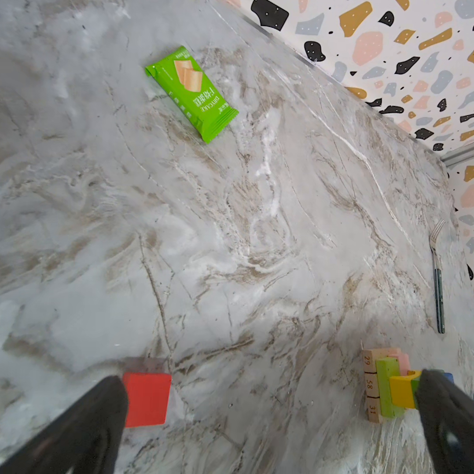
how far is the hand from the green packet at (178, 73) at the finger tips
Answer in cm.
28.1

left or right of the gripper, the red cube at (148, 387)?
left

Quick one: depth of the red cube at (148, 387)? Answer in cm.
20.7

